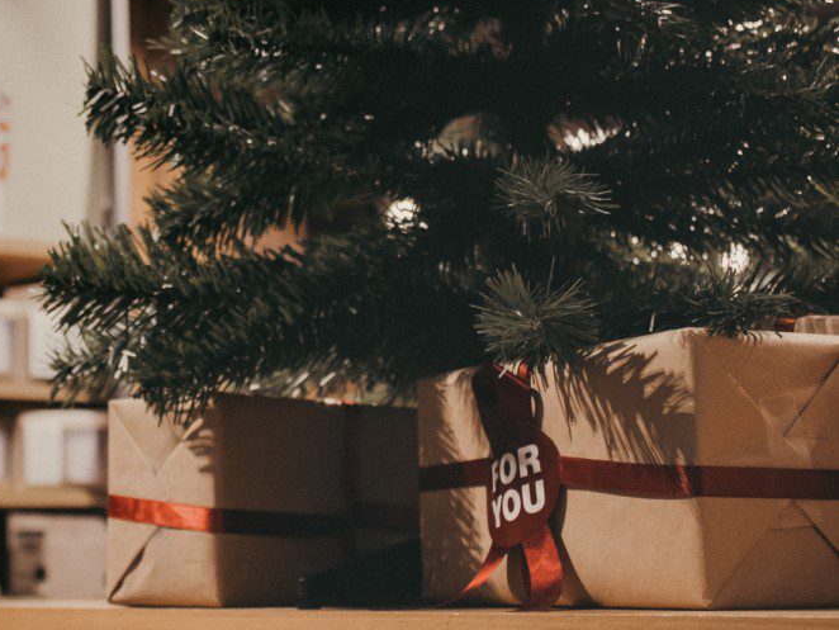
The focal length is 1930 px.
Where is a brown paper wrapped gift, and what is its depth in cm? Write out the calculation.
Position in the image: (251, 492)
Endpoints: (109, 527), (413, 462)
Size in pixels = √((413 - 109)² + (527 - 462)²) = 311 px
Real size ≈ 20.6 cm
Distance = focal length × real size / size in pixels = 1930 × 20.6 / 311 = 127.8 cm
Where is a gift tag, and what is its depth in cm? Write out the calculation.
Position in the image: (522, 487)
Endpoints: (506, 546), (537, 430)
Size in pixels = √((537 - 506)² + (546 - 430)²) = 120 px
Real size ≈ 7.2 cm
Distance = focal length × real size / size in pixels = 1930 × 7.2 / 120 = 115.8 cm
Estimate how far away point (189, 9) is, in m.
1.306
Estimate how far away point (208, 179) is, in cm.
128.0
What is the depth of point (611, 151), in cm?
122.7
